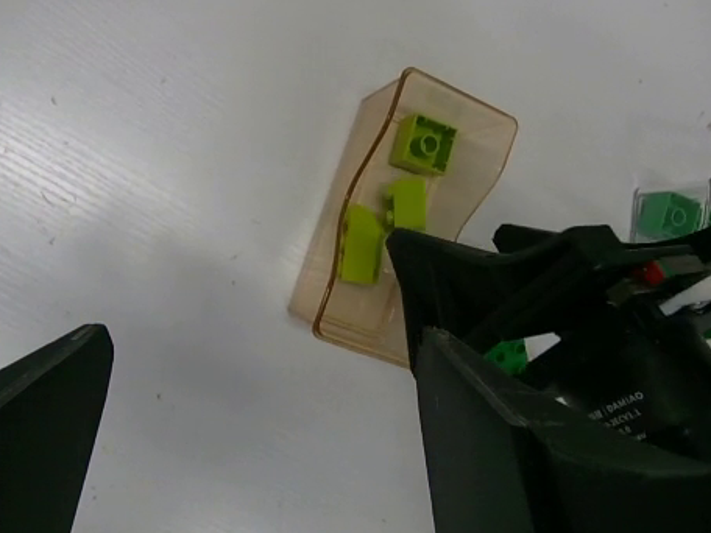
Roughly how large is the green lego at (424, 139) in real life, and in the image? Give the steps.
True span: about 3.6 cm
Edges: (415, 172), (431, 118)
Span in pixels = sqrt((431 - 415)^2 + (172 - 118)^2) = 56 px
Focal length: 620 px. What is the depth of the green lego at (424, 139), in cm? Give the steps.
Depth = focal length * true span / span in pixels = 620 * 3.6 / 56 = 39.9 cm
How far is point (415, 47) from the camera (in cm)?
40.9
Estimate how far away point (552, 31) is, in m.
0.43
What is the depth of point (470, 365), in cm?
11.3
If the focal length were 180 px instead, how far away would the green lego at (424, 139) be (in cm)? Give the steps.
Depth = focal length * true span / span in pixels = 180 * 3.6 / 56 = 11.6 cm
